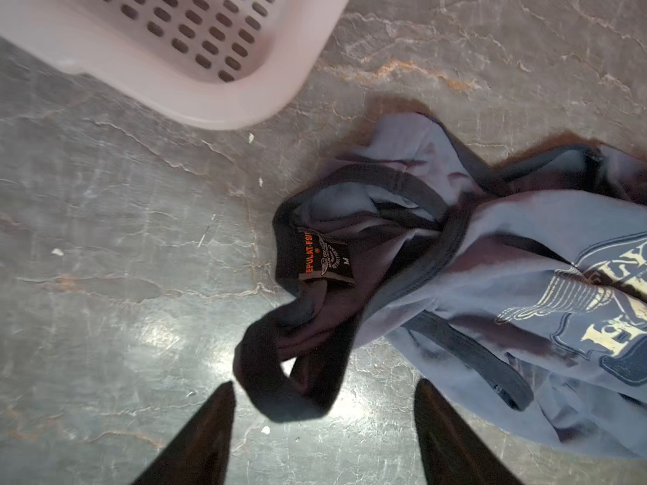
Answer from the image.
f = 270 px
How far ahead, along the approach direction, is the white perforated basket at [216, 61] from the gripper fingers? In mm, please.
I'd say 148 mm.
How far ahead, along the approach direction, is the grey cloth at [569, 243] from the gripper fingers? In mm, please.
I'd say 123 mm.
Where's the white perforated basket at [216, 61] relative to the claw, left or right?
The answer is left.
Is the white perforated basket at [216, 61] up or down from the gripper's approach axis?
The gripper should go up.
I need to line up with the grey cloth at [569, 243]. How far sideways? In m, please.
Approximately 0.188 m right.
